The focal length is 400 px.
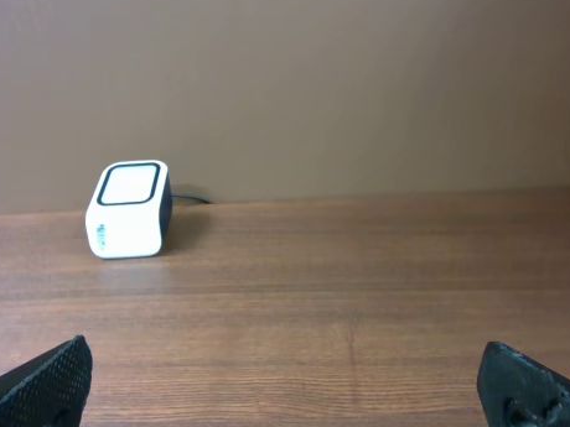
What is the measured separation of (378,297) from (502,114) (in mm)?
379

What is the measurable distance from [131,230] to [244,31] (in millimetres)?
301

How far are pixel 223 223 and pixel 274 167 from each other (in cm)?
12.0

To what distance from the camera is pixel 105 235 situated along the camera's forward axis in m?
0.487

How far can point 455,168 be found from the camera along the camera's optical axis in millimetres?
635

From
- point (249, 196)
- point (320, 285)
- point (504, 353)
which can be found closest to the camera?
point (504, 353)

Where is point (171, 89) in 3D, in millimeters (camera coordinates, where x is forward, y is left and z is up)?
(569, 161, 176)

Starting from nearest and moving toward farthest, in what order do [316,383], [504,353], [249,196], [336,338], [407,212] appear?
[504,353]
[316,383]
[336,338]
[407,212]
[249,196]

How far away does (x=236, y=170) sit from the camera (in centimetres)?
62.5

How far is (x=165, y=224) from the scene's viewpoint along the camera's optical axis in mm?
524

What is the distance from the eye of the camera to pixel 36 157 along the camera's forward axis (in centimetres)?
60.4

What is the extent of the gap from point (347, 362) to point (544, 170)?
0.514 meters

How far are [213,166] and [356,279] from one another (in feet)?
0.972

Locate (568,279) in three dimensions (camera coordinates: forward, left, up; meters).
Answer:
(0.430, -0.306, -0.071)

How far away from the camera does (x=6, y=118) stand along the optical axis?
22.72 inches

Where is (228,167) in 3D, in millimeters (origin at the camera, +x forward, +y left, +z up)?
(622, 87, 71)

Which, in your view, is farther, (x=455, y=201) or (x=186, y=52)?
(x=455, y=201)

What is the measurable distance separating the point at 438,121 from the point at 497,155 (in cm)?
11.6

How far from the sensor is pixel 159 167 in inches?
21.57

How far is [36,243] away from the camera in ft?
1.794

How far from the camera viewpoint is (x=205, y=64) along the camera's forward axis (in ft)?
1.821

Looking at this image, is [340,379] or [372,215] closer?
[340,379]
